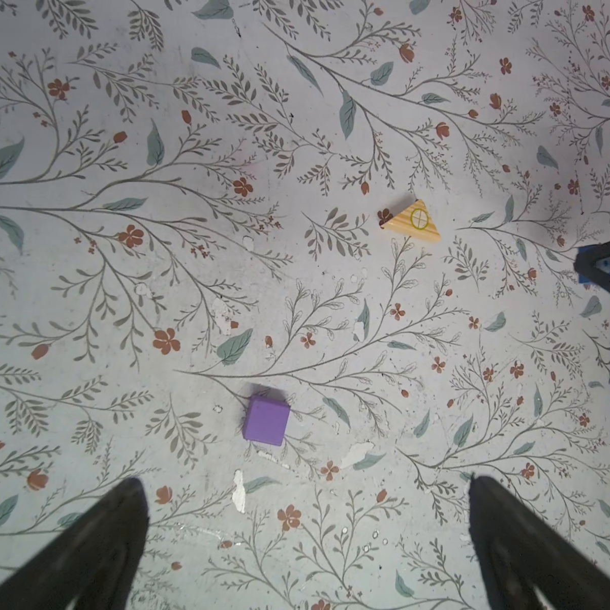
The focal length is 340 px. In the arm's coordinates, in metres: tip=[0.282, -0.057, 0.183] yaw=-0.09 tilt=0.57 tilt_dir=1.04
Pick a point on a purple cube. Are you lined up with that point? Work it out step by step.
Purple cube: at (267, 416)
Where the gripper would land: (247, 382)
Offset right in the image ≈ 0.014 m
Offset up in the image ≈ -0.022 m
Image right, in the arm's axes = (cos(yaw), sin(yaw)) = (cos(-0.09), sin(-0.09)) = (0.996, -0.090)
Image up, in the arm's axes = (-sin(yaw), cos(yaw)) = (0.090, 0.996)
Move = offset right · image right + offset up · image up = 0.014 · (0.996, -0.090) + (-0.022) · (0.090, 0.996) = (0.012, -0.023) m
Goal = tip + move = (0.282, -0.057) + (0.012, -0.023) = (0.294, -0.080) m
Length of the move = √(0.012² + (-0.023)²) = 0.026 m
Lined up (within 0.02 m)? 0.026 ≥ 0.02, so no
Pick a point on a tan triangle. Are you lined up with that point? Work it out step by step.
Tan triangle: at (413, 223)
Where the gripper would land: (247, 382)
Offset right in the image ≈ 0.143 m
Offset up in the image ≈ 0.125 m
Image right, in the arm's axes = (cos(yaw), sin(yaw)) = (cos(-0.09), sin(-0.09)) = (0.996, -0.090)
Image up, in the arm's axes = (-sin(yaw), cos(yaw)) = (0.090, 0.996)
Move = offset right · image right + offset up · image up = 0.143 · (0.996, -0.090) + 0.125 · (0.090, 0.996) = (0.154, 0.112) m
Goal = tip + move = (0.282, -0.057) + (0.154, 0.112) = (0.436, 0.055) m
Length of the move = √(0.154² + 0.112²) = 0.190 m
Lined up (within 0.02 m)? 0.190 ≥ 0.02, so no
